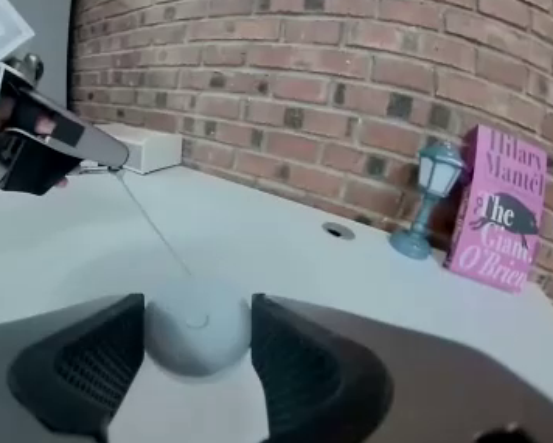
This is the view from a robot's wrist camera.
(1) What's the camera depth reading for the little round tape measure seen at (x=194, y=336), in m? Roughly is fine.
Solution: 0.09 meters.
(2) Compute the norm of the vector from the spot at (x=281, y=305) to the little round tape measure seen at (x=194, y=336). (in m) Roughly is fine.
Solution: 0.04 meters.
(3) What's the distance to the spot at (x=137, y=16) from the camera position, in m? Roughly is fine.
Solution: 0.42 meters.
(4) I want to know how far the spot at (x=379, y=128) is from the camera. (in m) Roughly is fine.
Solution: 0.43 meters.
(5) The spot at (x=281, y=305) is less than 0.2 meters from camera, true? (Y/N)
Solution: Y.
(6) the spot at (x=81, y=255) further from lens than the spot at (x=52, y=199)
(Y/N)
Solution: N.
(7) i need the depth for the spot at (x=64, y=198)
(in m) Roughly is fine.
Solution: 0.29 meters.
